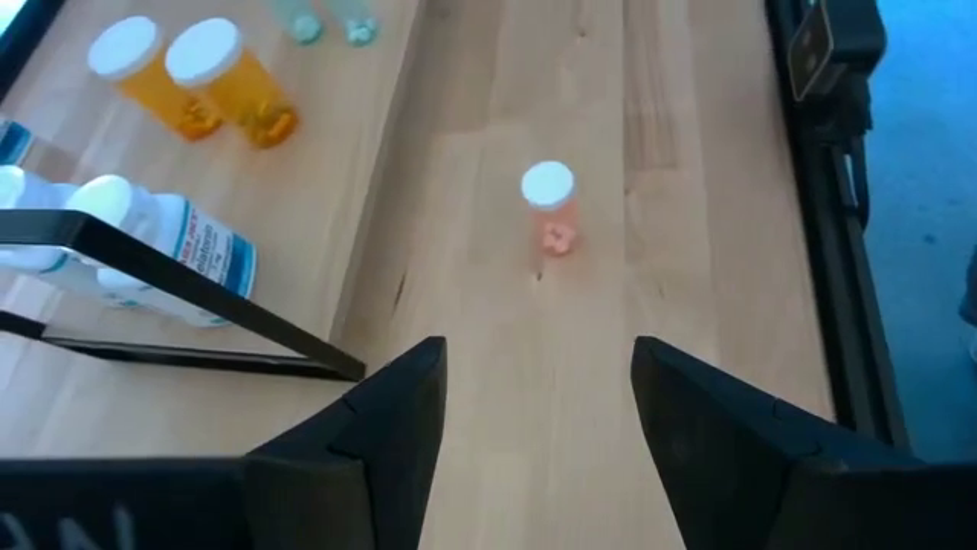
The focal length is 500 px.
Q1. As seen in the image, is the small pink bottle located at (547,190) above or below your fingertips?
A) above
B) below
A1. A) above

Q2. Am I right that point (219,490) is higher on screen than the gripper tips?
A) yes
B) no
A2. B) no

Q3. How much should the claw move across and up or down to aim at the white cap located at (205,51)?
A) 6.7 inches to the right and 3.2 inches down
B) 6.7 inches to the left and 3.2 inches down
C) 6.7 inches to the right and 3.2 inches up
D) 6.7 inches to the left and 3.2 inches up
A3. D) 6.7 inches to the left and 3.2 inches up

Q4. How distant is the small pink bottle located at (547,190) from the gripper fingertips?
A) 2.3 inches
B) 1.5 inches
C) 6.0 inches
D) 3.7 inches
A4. C) 6.0 inches

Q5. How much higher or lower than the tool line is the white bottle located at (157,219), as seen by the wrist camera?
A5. 0.2 inches up

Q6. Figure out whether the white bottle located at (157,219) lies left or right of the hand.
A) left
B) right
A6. A) left

